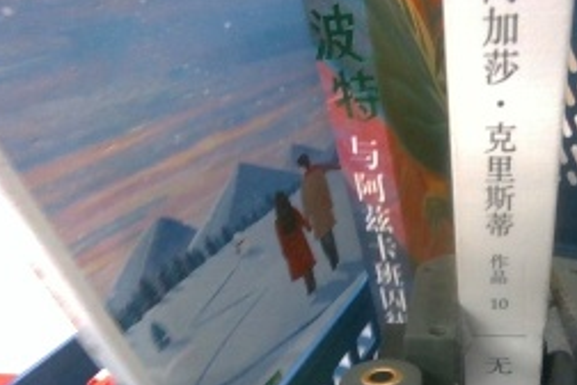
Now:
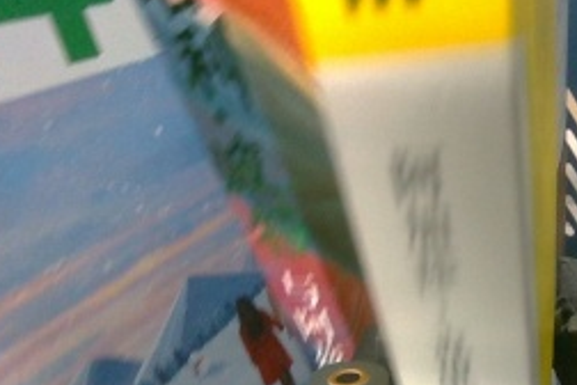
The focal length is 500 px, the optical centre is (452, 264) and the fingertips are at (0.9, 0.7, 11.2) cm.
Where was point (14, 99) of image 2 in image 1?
out of view
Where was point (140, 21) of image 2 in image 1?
out of view
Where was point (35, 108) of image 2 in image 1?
out of view
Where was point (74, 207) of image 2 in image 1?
[157, 79]
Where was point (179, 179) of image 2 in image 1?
[240, 73]
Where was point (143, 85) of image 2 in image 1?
out of view
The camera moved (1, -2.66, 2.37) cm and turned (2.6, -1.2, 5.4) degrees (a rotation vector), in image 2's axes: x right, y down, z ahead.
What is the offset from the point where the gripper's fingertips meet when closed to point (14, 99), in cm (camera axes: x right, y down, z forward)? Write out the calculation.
Match in image 1: out of view, so can't triangulate
Estimated depth ≈ 12.3 cm
Right of the camera = (x - centre x) × depth / focal length = (14 - 452) × 12.3 / 500 = -10.8 cm
Down from the camera = (y - centre y) × depth / focal length = (99 - 264) × 12.3 / 500 = -4.1 cm
From the fingertips = (right, down, depth) - fingertips = (-10.8, -4.1, 12.3) - (0.9, 0.7, 11.2) = (-11.7, -4.8, 1.1) cm
Would closing now pinch that exact spot? no
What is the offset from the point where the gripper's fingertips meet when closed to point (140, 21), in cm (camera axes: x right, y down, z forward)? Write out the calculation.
Match in image 1: out of view, so can't triangulate
Estimated depth ≈ 14.8 cm
Right of the camera = (x - centre x) × depth / focal length = (140 - 452) × 14.8 / 500 = -9.2 cm
Down from the camera = (y - centre y) × depth / focal length = (21 - 264) × 14.8 / 500 = -7.2 cm
From the fingertips = (right, down, depth) - fingertips = (-9.2, -7.2, 14.8) - (0.9, 0.7, 11.2) = (-10.1, -7.9, 3.6) cm
Would closing now pinch that exact spot? no
